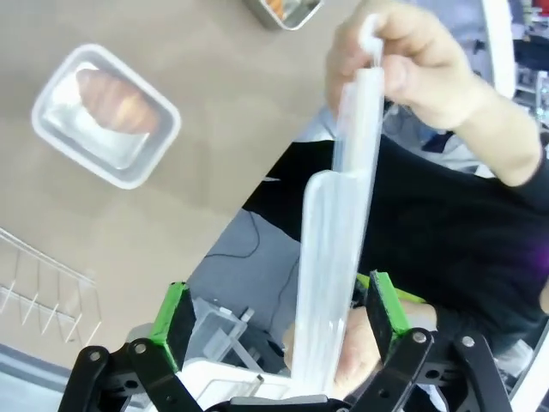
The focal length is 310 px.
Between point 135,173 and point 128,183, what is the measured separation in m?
0.021

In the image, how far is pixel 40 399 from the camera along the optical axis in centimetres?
107.8

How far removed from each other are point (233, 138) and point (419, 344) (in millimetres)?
497

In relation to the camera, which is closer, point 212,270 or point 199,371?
point 199,371

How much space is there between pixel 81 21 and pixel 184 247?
1.367 feet

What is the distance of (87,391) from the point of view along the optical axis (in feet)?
0.226

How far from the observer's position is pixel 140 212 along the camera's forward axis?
47.5 centimetres

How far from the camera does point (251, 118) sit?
54.5cm

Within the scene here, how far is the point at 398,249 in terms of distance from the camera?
581mm

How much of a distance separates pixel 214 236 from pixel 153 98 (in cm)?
29.2

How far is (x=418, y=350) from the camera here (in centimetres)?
8.3

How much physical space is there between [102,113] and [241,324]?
1.806 meters

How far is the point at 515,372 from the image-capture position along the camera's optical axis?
1.379 metres

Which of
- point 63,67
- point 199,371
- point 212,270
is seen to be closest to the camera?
point 63,67

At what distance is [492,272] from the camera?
0.448 m

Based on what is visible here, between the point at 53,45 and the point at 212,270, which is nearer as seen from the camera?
the point at 53,45

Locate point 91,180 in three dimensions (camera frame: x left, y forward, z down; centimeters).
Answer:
(27.3, 40.8, -4.7)

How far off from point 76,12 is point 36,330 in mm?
514

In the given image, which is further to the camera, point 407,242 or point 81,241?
point 407,242

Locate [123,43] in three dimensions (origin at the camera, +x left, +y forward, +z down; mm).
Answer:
(216, 362, -240)

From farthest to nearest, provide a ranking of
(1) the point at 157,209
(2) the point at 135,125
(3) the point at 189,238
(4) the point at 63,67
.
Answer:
(3) the point at 189,238 > (1) the point at 157,209 > (2) the point at 135,125 > (4) the point at 63,67

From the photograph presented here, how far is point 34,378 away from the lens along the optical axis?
45.30 inches

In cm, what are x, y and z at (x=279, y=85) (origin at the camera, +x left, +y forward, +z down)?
(-0.8, 55.3, -23.8)
